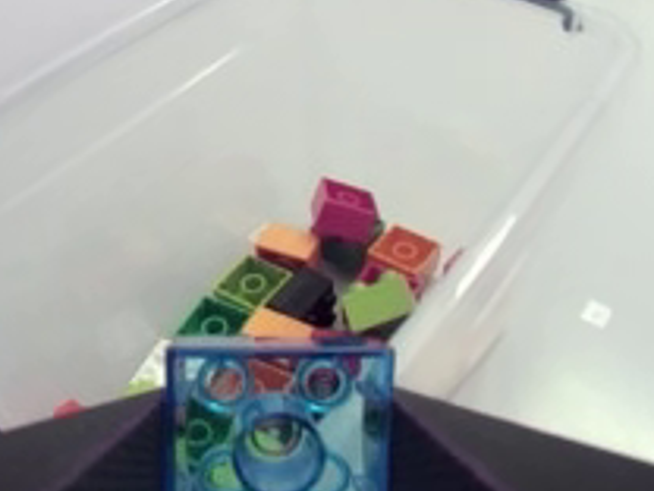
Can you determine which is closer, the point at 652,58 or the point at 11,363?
the point at 11,363

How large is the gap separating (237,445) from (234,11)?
0.875ft

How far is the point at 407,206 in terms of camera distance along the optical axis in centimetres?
41.0

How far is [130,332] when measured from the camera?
342 mm

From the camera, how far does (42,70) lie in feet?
0.835

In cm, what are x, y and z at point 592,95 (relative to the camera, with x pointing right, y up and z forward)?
(9.4, 5.1, 23.4)

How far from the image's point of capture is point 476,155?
35.7cm

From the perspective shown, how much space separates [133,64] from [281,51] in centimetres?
9.5

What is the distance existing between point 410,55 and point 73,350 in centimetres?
21.7

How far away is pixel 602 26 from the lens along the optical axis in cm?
27.7

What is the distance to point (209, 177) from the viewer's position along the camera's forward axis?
0.350 metres

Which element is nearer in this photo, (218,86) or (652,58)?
(218,86)

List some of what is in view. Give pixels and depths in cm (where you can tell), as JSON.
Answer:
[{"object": "clear plastic container", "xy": [86, 99]}, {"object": "translucent blue brick", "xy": [281, 451], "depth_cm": 9.7}]

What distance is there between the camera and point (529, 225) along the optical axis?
20.3 cm

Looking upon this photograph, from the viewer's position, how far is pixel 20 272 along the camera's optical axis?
273 millimetres

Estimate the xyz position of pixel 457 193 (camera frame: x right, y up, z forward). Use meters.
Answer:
(0.071, 0.028, 0.380)

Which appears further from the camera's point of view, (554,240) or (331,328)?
(554,240)

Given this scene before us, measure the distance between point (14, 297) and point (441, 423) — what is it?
0.783 ft
